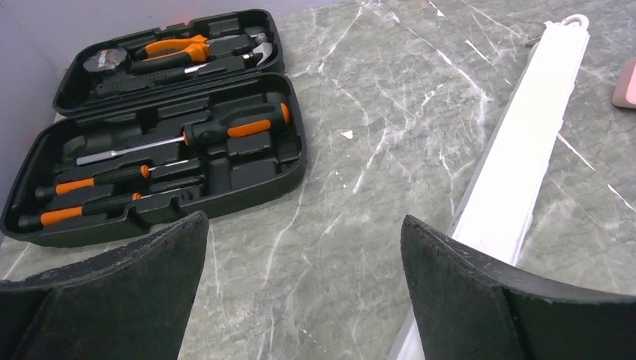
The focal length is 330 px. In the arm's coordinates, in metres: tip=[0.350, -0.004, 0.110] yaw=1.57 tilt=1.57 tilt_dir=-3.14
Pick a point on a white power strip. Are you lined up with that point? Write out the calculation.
White power strip: pixel (493, 217)
Going straight down, the gripper lands at: (325, 296)
Gap right in the picture ≈ 0.092 m
Gap up in the picture ≈ 0.009 m
Picture right, in the arm's axes = (cos(yaw), sin(yaw)) = (cos(1.57), sin(1.57)) = (0.001, 1.000)
Picture up, in the arm's axes = (-sin(yaw), cos(yaw)) = (-1.000, 0.001)
Move = gap right × picture right + gap up × picture up = 0.092 × (0.001, 1.000) + 0.009 × (-1.000, 0.001) = (-0.009, 0.092) m
Target = tip + move = (0.350, -0.004) + (-0.009, 0.092) = (0.341, 0.088) m
Distance to move = √((-0.009)² + 0.092²) = 0.092 m
Lined up (within 0.02 m)? 0.092 ≥ 0.02, so no
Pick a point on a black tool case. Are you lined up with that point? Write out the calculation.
Black tool case: pixel (223, 176)
Going straight down, the gripper lands at: (325, 296)
Gap right in the picture ≈ -0.087 m
Gap up in the picture ≈ 0.101 m
Picture right, in the arm's axes = (cos(yaw), sin(yaw)) = (cos(1.57), sin(1.57)) = (0.001, 1.000)
Picture up, in the arm's axes = (-sin(yaw), cos(yaw)) = (-1.000, 0.001)
Move = gap right × picture right + gap up × picture up = -0.087 × (0.001, 1.000) + 0.101 × (-1.000, 0.001) = (-0.101, -0.087) m
Target = tip + move = (0.350, -0.004) + (-0.101, -0.087) = (0.249, -0.091) m
Distance to move = √((-0.101)² + (-0.087)²) = 0.133 m
Lined up (within 0.02 m)? 0.133 ≥ 0.02, so no
